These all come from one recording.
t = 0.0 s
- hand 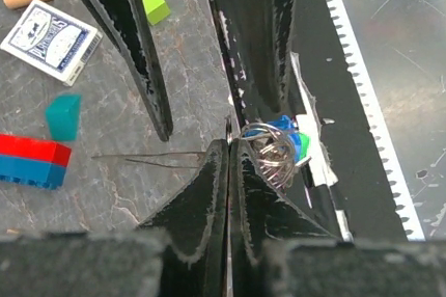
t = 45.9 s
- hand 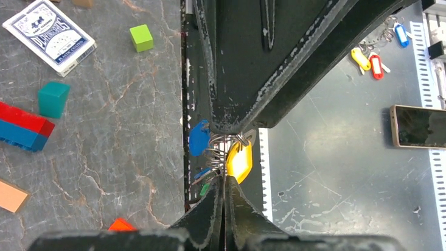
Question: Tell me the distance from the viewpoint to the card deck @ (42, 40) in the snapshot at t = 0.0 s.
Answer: Roughly 0.471 metres.

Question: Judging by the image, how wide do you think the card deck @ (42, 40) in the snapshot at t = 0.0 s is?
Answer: Roughly 0.066 metres.

